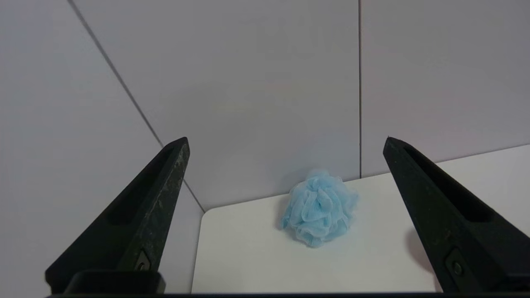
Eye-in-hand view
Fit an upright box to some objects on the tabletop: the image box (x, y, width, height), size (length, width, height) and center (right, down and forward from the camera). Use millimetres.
light blue bath pouf: [280, 170, 79, 77]; [134, 112, 109]; [112, 128, 535] mm

